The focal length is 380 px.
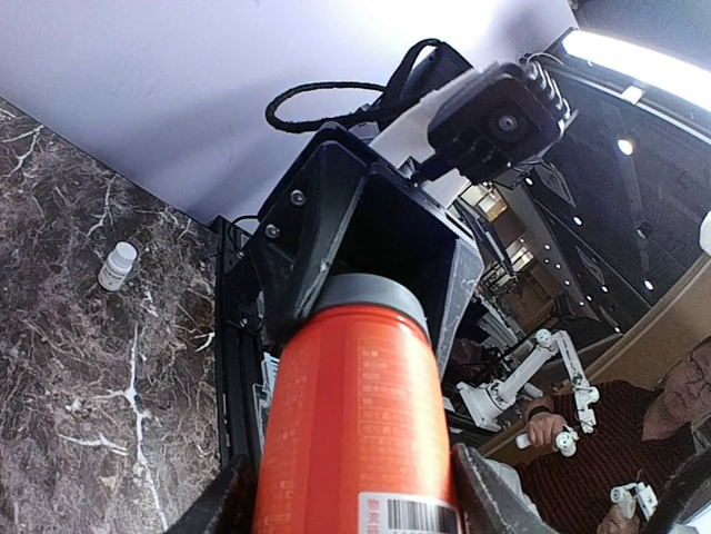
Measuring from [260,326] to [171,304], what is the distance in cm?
15.7

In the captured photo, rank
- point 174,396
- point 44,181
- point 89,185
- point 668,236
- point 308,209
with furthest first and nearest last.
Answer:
point 668,236 > point 89,185 > point 44,181 > point 174,396 > point 308,209

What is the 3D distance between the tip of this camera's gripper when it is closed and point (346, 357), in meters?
0.032

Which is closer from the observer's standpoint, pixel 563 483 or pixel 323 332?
pixel 323 332

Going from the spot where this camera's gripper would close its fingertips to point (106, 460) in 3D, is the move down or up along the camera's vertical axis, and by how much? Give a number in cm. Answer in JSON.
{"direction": "down", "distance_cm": 12.0}

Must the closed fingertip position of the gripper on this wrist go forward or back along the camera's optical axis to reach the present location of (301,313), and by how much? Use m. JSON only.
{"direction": "forward", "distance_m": 0.020}

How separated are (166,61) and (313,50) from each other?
0.892ft

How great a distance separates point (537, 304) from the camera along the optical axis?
4.978m

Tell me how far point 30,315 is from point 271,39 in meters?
0.576

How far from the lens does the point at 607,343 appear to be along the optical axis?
2122 millimetres

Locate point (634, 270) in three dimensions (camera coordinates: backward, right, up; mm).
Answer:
(-4122, 3885, -27)

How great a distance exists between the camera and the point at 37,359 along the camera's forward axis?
27.7 centimetres

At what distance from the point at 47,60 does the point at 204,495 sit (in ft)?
2.609

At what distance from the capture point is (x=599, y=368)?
203.0cm

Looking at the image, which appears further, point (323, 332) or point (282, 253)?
point (282, 253)

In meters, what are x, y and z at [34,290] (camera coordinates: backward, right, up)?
(-0.320, -0.341, -0.024)

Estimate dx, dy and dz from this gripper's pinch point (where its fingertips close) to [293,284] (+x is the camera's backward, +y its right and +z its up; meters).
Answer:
(-0.029, -0.019, 0.049)

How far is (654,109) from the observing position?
1.425ft

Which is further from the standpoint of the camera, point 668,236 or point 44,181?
point 668,236

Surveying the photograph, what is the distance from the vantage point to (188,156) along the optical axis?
2.254 feet

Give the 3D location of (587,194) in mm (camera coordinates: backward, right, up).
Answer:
(-4293, 3184, 986)

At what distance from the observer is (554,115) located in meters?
0.123

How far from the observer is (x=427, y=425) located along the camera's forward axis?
8.6cm

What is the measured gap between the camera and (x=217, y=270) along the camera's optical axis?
2.092 feet

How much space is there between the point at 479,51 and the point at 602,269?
17.975 feet

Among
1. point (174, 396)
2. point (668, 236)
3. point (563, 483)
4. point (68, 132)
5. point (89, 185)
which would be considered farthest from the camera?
point (668, 236)

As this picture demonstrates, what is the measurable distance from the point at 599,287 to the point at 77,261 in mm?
6305
